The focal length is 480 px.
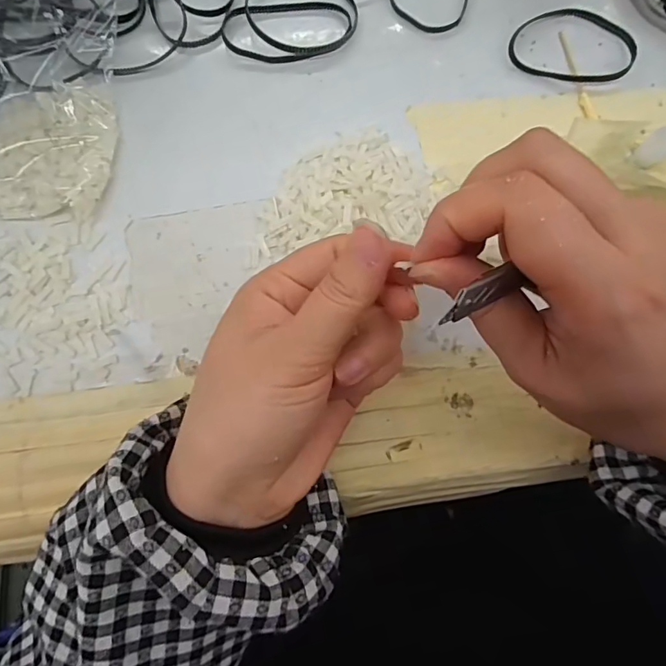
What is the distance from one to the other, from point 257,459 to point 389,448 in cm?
8.7

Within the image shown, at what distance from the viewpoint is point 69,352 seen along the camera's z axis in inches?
9.48

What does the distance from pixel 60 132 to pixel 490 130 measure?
0.763ft

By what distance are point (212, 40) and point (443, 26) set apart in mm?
133

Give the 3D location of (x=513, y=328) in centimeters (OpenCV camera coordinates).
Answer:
(6.0, -0.2, 16.4)

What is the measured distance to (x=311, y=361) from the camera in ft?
0.554

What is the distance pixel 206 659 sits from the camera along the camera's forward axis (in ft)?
0.695

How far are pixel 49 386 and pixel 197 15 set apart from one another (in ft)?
0.703

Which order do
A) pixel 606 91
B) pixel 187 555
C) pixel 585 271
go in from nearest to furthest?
pixel 585 271 → pixel 187 555 → pixel 606 91

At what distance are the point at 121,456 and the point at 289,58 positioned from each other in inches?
8.57

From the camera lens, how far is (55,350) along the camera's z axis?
9.44 inches

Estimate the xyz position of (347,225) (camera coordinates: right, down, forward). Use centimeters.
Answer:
(0.7, -5.5, 24.1)

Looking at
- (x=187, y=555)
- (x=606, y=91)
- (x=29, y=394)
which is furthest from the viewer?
(x=606, y=91)

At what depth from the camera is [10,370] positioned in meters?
0.238

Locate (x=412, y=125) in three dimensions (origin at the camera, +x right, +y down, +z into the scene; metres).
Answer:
(0.044, -0.116, 0.259)

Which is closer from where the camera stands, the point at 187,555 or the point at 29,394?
the point at 187,555

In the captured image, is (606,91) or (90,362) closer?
(90,362)

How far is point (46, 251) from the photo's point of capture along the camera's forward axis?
9.59 inches

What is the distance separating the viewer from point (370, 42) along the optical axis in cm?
26.2

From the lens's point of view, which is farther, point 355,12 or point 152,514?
point 355,12

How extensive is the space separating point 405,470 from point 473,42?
0.238m

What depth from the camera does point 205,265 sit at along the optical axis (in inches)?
9.75

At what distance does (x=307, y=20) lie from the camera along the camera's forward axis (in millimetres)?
260
